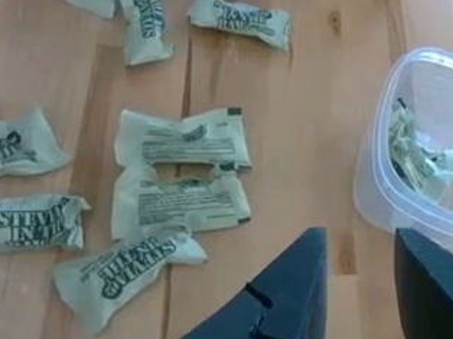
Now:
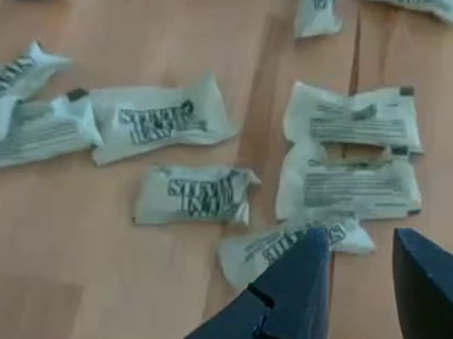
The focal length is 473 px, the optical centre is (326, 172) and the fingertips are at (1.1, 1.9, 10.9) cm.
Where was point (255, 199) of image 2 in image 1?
[88, 223]
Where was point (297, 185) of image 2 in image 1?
[131, 206]
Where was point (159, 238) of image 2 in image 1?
out of view
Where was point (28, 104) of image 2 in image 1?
out of view
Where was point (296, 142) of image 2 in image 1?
[127, 165]
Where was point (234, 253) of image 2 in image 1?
[70, 276]
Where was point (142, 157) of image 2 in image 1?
out of view
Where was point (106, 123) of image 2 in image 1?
out of view
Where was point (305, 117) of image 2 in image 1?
[136, 141]
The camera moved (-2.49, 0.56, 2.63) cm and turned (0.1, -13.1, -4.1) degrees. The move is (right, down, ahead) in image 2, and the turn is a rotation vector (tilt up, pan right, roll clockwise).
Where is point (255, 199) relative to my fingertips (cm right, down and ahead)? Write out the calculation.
Match in image 1: (88, 223)
Lens distortion: small
Without the rotation = (88, 223) rotated by (-0.1, 13.1, 4.1) degrees = (209, 208)
Shift in x = 209 - 255 = -46 px
Pixels from centre = 209 - 326 = -117 px
Depth = (focal length * move right - pixels from centre * move ahead) / shift = (473 * (-2.49) - (-117) * 2.63) / (-46) = (-1177.77 - (-307.71)) / (-46) = -870.06 / (-46) = 18.9 cm
Right of the camera = (x - centre x) * depth / focal length = (255 - 326) * 18.9 / 473 = -2.8 cm
Down from the camera = (y - centre y) * depth / focal length = (199 - 172) * 18.9 / 473 = 1.1 cm
Offset = (right, down, depth) - fingertips = (-2.8, 1.1, 18.9) - (1.1, 1.9, 10.9) = (-3.9, -0.8, 8.0) cm
Between the fingers? no
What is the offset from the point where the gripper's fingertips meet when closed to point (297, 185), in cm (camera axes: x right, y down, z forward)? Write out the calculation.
Match in image 1: (131, 206)
Lens distortion: small
Without the rotation = (131, 206) rotated by (-0.1, 13.1, 4.1) degrees = (247, 195)
Shift in x = 247 - 297 = -50 px
Pixels from centre = 247 - 326 = -79 px
Depth = (focal length * move right - pixels from centre * move ahead) / shift = (473 * (-2.49) - (-79) * 2.63) / (-50) = (-1177.77 - (-207.77)) / (-50) = -970 / (-50) = 19.4 cm
Right of the camera = (x - centre x) * depth / focal length = (297 - 326) * 19.4 / 473 = -1.2 cm
Down from the camera = (y - centre y) * depth / focal length = (185 - 172) * 19.4 / 473 = 0.5 cm
Offset = (right, down, depth) - fingertips = (-1.2, 0.5, 19.4) - (1.1, 1.9, 10.9) = (-2.3, -1.4, 8.5) cm
Between the fingers? no
